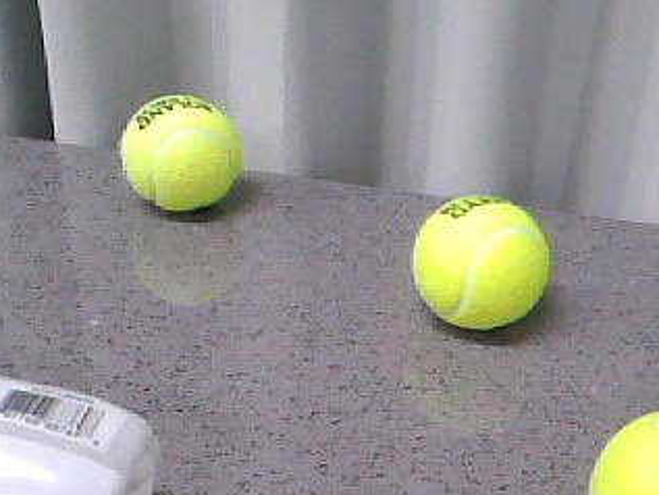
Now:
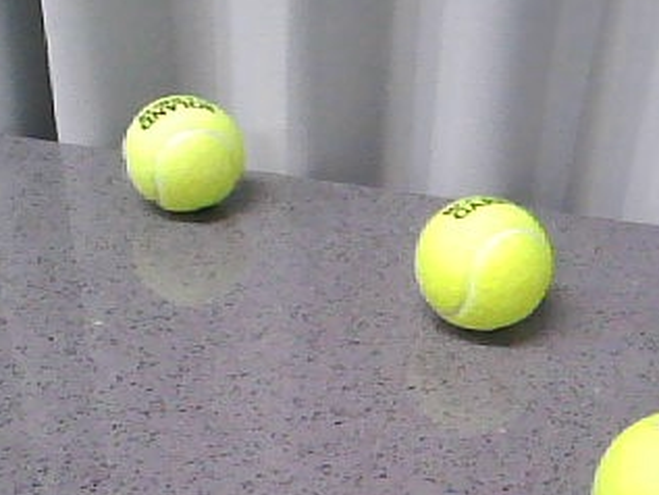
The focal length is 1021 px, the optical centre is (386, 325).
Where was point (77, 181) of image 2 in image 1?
[75, 181]
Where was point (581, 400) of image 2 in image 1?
[578, 399]
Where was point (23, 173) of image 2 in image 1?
[21, 173]
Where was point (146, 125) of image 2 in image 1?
[143, 125]
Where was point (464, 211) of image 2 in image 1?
[461, 210]
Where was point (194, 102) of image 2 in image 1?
[191, 102]
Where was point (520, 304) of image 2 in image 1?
[518, 303]
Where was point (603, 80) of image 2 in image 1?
[601, 79]
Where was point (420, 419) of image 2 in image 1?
[418, 418]
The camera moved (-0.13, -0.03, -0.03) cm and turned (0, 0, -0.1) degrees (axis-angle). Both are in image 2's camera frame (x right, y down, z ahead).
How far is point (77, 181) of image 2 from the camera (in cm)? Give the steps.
Match in image 1: (75, 181)
Lens distortion: small
Without the rotation = (75, 181) rotated by (0, 0, 0.1) degrees = (75, 180)
Disparity in x = 75 − 77 = -2 px, too small to triangulate
Depth by eye ≈ 63.9 cm
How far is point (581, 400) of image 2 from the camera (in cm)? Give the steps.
Match in image 1: (578, 399)
Lens distortion: small
Without the rotation = (578, 399) rotated by (0, 0, 0.1) degrees = (578, 399)
Disparity in x = 578 − 581 = -3 px, too small to triangulate
Depth by eye ≈ 47.3 cm
